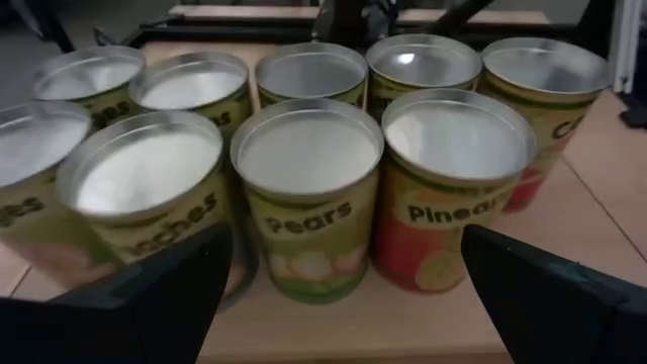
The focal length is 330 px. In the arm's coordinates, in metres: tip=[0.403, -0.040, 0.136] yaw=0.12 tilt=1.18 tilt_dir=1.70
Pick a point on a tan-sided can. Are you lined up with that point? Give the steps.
Tan-sided can: at (86, 76)
Going straight down, the gripper lands at: (355, 249)
Gap right in the image ≈ -0.162 m
Gap up in the image ≈ 0.129 m
Image right, in the arm's axes = (cos(yaw), sin(yaw)) = (cos(0.12), sin(0.12)) = (0.993, 0.120)
Image up, in the arm's axes = (-sin(yaw), cos(yaw)) = (-0.120, 0.993)
Move = gap right * image right + gap up * image up = -0.162 * (0.993, 0.120) + 0.129 * (-0.120, 0.993) = (-0.176, 0.109) m
New position = tip + move = (0.403, -0.040) + (-0.176, 0.109) = (0.227, 0.069) m
Length of the move = sqrt((-0.176)^2 + 0.109^2) = 0.207 m
Lined up (within 0.02 m)? 0.207 >= 0.02, so no
